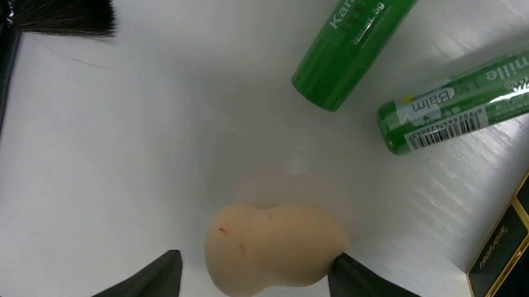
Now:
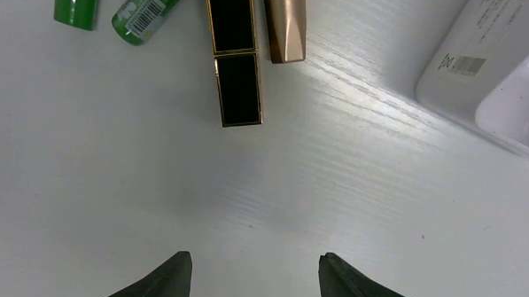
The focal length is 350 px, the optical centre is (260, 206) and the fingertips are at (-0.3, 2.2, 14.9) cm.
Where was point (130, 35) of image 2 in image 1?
[403, 144]
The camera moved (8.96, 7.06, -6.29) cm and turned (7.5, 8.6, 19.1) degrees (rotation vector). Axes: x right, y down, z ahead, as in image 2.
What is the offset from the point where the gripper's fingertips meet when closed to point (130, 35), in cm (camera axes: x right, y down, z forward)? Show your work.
In image 1: (403, 144)
Lens distortion: small
Without the rotation = (403, 144) rotated by (-7.5, -8.6, -19.1) degrees = (325, 159)
Shift in x = 325 - 130 = 195 px
Pixels from centre = 325 - 260 = 65 px
Depth = (focal length · move right - pixels from centre · move ahead) / shift = (350 · 8.96 - 65 · (-6.29)) / 195 = (3136 - (-408.85)) / 195 = 3544.85 / 195 = 18.2 cm
Right of the camera ≈ -6.9 cm
Down from the camera ≈ -9.0 cm
Offset = (right, down, depth) - fingertips = (-6.9, -9.0, 18.2) - (-0.3, 2.2, 14.9) = (-6.6, -11.2, 3.3) cm
Between the fingers? no
